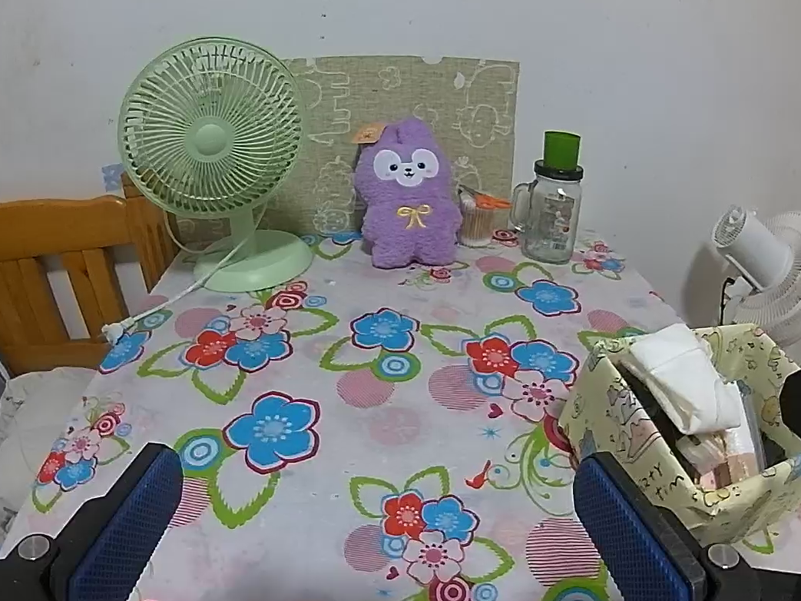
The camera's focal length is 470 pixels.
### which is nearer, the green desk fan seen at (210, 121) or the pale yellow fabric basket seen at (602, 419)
The pale yellow fabric basket

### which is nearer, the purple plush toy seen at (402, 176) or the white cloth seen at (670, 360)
The white cloth

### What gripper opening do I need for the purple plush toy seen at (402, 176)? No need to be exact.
Approximately 12 centimeters

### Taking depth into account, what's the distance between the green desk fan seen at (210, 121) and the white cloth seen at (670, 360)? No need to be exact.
Approximately 48 centimeters

